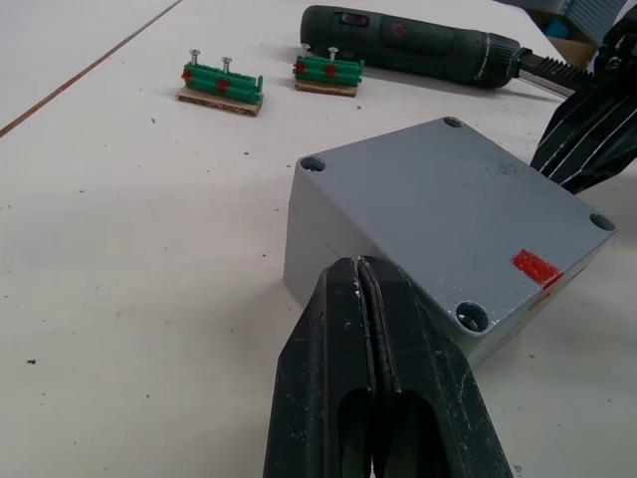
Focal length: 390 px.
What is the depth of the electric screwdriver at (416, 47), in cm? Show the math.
True size ≈ 15.8 cm
Endpoints: (300, 27), (507, 63)
Size in the image = √((507 − 300)² + (63 − 27)²) = 210 px
Depth = focal length × true size ÷ size in the image = 390 × 15.8 ÷ 210 = 29.3 cm
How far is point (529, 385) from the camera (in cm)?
13.5
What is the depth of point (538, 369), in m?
0.140
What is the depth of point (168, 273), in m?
0.145
